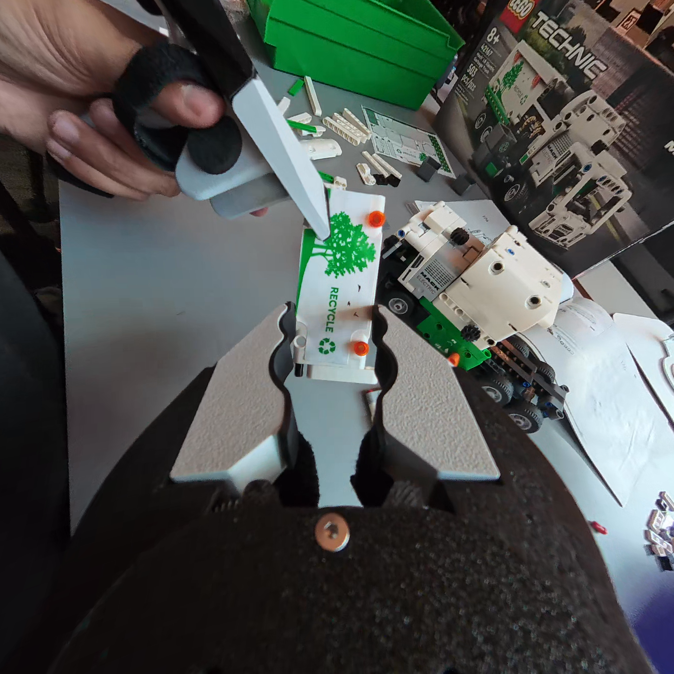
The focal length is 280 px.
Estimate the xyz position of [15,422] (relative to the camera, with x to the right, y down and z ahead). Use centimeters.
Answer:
(-15.1, 4.0, 13.3)

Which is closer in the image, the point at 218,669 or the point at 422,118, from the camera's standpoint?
the point at 218,669

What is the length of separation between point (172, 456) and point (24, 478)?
0.414 ft

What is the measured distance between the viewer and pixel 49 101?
5.58 inches

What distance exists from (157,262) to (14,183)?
45.87 inches

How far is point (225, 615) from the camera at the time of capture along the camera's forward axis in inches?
1.60

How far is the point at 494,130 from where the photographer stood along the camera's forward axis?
42.3cm

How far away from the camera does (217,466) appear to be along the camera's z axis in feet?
0.210

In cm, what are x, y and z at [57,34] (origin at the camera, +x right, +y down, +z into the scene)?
(-11.4, -12.3, 11.5)

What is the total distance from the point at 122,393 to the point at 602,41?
1.876ft

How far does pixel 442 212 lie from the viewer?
8.72 inches

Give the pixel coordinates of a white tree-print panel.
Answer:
[339,291]

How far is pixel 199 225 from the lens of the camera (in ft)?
0.765

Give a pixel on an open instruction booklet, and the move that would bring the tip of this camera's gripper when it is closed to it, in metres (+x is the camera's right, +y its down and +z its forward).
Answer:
(602, 401), offset (0.286, 0.084, 0.151)

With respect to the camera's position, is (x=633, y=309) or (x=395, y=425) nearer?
(x=395, y=425)

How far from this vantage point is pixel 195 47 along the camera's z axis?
0.110m

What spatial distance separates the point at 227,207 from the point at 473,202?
0.390 meters

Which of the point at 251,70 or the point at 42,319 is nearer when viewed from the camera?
the point at 251,70

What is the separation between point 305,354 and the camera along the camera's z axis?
0.143 m
